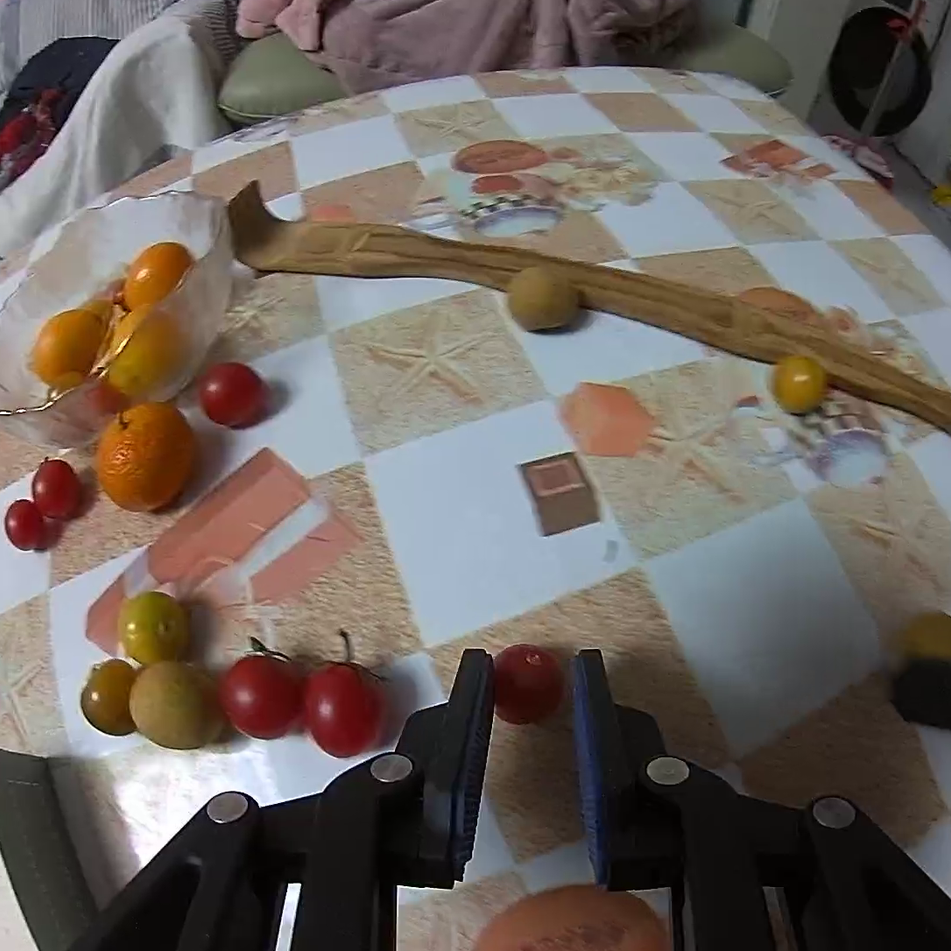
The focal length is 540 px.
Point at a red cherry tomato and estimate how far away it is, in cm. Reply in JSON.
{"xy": [526, 681], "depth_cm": 12.1}
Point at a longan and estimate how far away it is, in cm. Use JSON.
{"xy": [543, 299], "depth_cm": 17.7}
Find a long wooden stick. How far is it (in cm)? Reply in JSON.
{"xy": [664, 305], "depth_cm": 19.2}
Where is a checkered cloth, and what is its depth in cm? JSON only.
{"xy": [443, 525], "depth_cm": 15.8}
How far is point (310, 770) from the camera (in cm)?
12.7
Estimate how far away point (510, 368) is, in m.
0.185
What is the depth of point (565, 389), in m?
0.182
